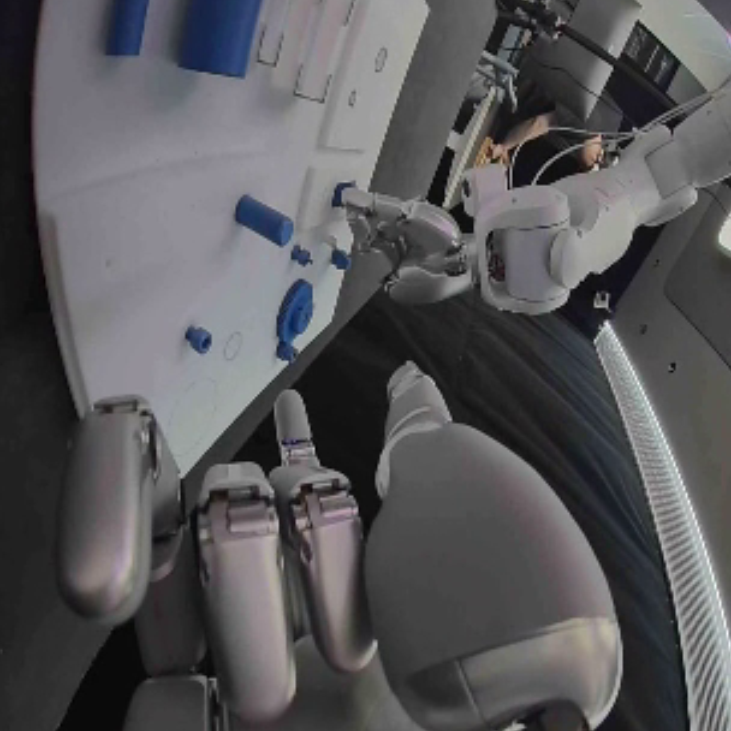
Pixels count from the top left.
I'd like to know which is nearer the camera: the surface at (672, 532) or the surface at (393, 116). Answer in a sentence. Between the surface at (672, 532) and the surface at (393, 116), the one more in the foreground is the surface at (393, 116).
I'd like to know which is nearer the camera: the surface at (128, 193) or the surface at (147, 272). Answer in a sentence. Between the surface at (128, 193) and the surface at (147, 272), the one more in the foreground is the surface at (128, 193).
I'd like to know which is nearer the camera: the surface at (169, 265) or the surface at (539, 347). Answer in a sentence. Between the surface at (169, 265) and the surface at (539, 347), the one more in the foreground is the surface at (169, 265).
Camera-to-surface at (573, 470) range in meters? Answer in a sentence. The surface at (573, 470) lies at roughly 1.25 m from the camera.
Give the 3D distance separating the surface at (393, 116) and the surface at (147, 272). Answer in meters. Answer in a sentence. In the real scene, the surface at (393, 116) and the surface at (147, 272) are separated by 0.35 m, point to point.
